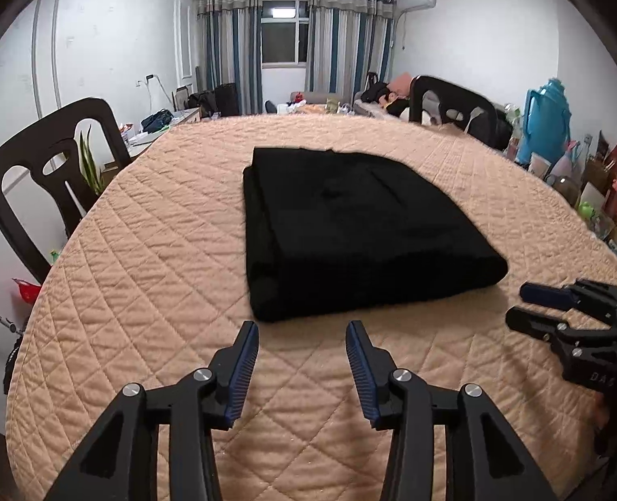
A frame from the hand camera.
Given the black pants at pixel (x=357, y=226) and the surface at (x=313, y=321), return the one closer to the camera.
The surface at (x=313, y=321)

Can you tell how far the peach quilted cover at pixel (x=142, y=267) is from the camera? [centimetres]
Roughly 17.6 cm

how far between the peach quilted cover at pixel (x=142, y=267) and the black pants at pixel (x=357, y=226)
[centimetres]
Roughly 17.7 cm

